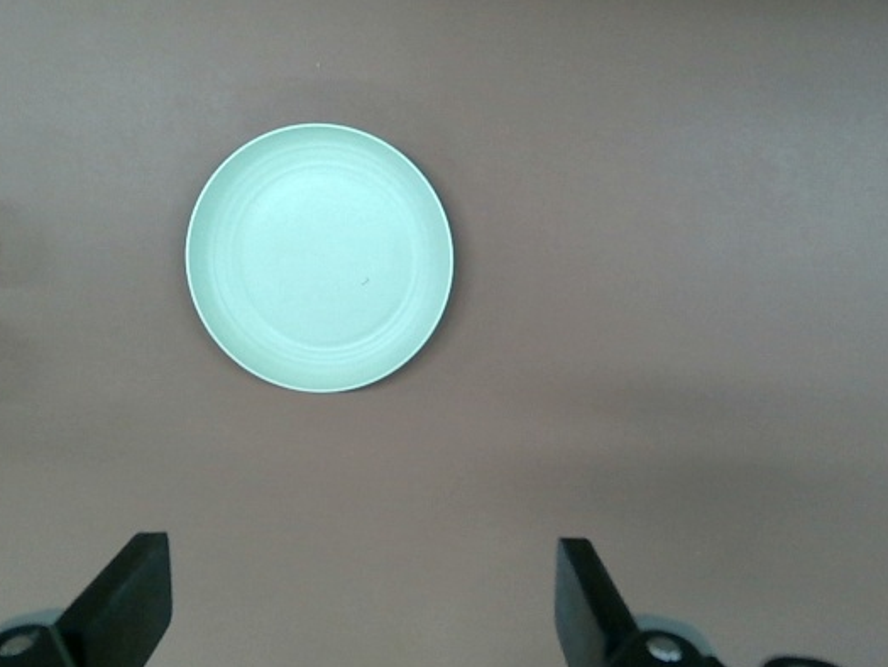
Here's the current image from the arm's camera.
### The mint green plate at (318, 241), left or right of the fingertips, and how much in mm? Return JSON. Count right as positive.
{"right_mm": -67}

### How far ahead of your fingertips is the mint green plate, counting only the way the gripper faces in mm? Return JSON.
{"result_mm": 421}

